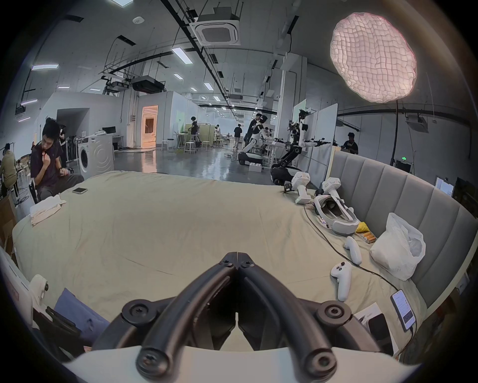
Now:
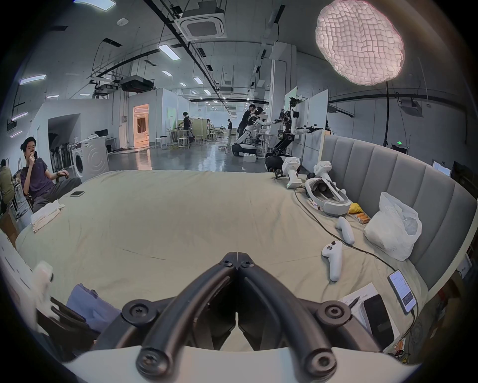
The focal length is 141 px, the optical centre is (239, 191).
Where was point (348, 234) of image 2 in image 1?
[356, 254]
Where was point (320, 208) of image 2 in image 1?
[329, 226]
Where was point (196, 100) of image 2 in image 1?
[205, 106]
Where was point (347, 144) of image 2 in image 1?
[357, 162]
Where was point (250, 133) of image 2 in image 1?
[256, 142]
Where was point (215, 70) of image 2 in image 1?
[226, 77]
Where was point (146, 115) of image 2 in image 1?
[155, 116]
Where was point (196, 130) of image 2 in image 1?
[203, 135]
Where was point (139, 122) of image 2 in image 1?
[147, 122]
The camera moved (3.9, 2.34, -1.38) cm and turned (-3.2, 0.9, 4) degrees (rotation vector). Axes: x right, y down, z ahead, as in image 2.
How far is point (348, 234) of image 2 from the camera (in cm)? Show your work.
Same point in image 1: (356, 254)
Lens distortion: too large to triangulate
Depth by eye ~ 38.5 cm
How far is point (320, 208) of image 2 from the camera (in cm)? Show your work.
Same point in image 1: (329, 226)
Lens distortion: too large to triangulate
Depth by eye ~ 57.9 cm
